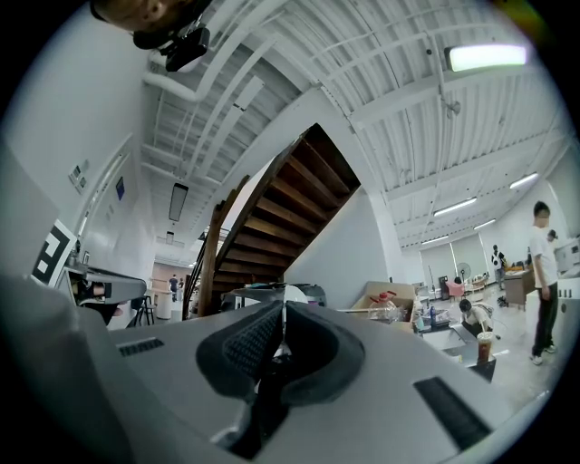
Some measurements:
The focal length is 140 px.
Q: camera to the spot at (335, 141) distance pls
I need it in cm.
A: 113.5 centimeters
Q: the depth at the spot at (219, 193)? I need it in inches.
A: 71.3 inches
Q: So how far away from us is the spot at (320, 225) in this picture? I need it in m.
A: 2.153 meters
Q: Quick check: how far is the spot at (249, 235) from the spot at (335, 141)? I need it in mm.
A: 1465 millimeters
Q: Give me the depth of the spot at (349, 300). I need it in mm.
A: 1648 millimeters
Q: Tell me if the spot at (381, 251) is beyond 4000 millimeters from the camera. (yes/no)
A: no
